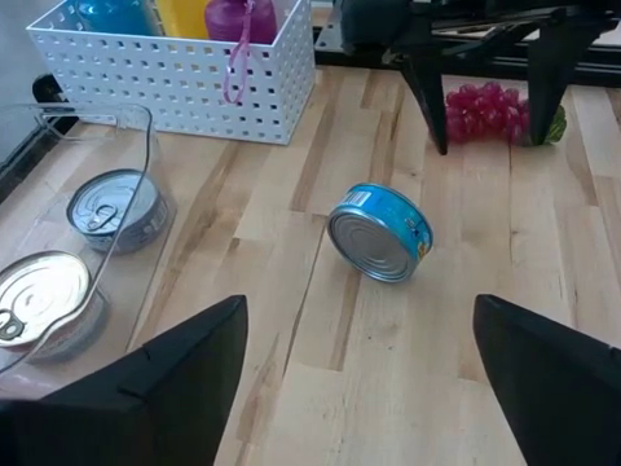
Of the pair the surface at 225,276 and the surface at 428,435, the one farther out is the surface at 225,276.
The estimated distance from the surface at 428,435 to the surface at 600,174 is 0.340 meters.
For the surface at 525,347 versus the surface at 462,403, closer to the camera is the surface at 525,347.
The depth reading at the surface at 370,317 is 0.351 meters.
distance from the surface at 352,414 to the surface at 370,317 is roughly 0.080 meters
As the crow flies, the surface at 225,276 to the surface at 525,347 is 0.329 meters.
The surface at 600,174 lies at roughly 0.435 meters from the camera.
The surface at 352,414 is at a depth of 0.303 meters.
